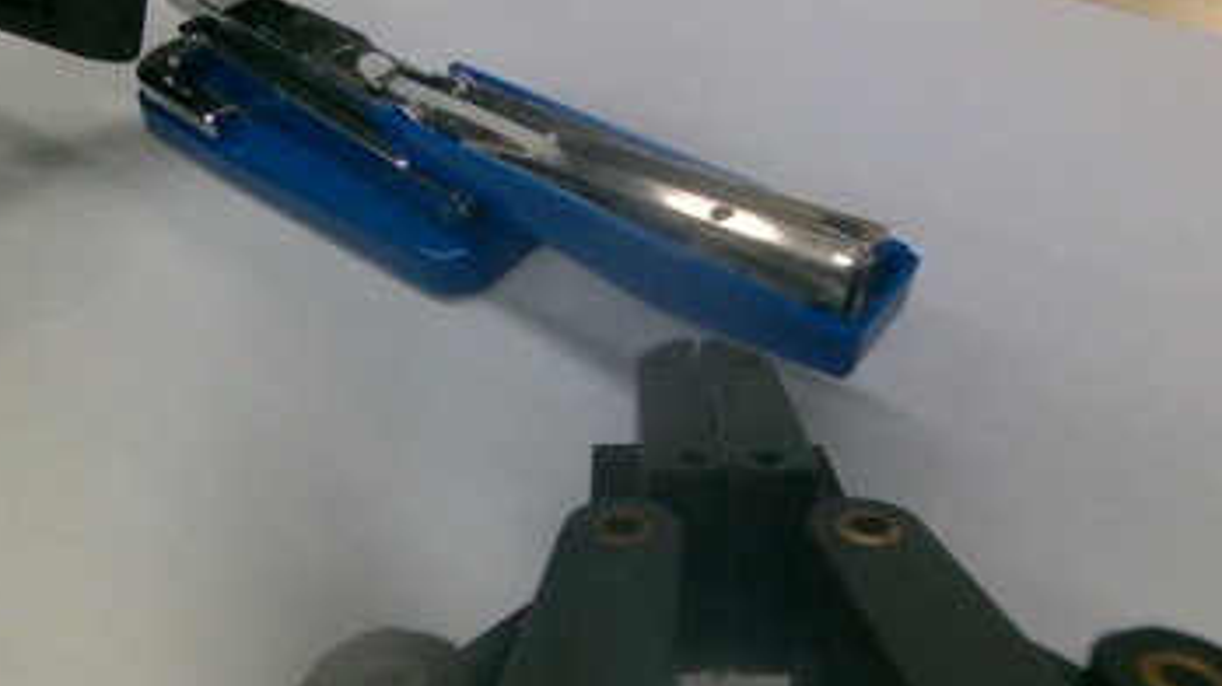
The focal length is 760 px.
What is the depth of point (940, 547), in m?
0.066
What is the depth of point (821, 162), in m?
0.199
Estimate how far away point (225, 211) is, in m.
0.192
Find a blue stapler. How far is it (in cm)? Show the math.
Location: (446, 173)
Edges: (457, 292), (539, 99)
Span in pixels = √((539 - 457)² + (292 - 99)²) = 210 px
Physical span ≈ 4.5 cm
Depth = focal length · physical span / span in pixels = 760 · 4.5 / 210 = 16.3 cm
